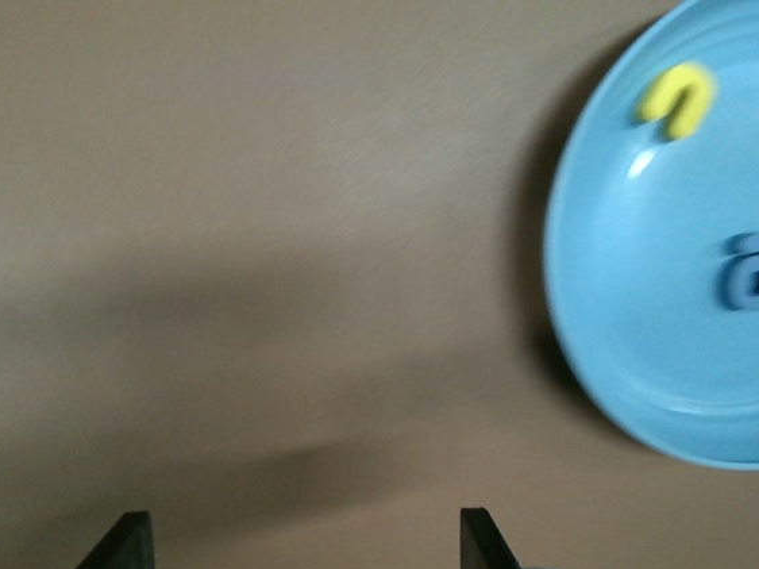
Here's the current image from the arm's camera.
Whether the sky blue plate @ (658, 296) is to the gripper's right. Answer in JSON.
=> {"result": true}
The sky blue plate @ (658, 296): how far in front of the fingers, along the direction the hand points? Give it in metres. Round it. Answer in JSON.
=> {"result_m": 0.07}
